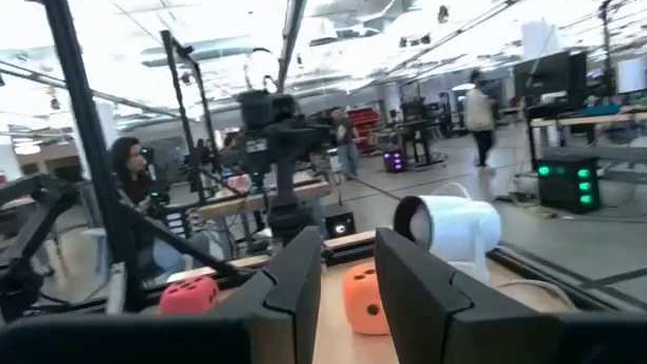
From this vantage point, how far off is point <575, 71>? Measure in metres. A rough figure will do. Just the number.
3.3
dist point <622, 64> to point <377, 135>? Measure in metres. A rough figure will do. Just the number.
3.4
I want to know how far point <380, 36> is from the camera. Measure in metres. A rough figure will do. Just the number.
5.5
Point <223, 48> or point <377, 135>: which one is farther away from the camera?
point <377, 135>
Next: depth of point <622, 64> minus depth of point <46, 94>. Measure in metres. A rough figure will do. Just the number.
-1.6
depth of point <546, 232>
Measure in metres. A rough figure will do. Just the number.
2.8
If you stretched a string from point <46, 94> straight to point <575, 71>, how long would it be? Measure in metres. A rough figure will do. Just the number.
6.0
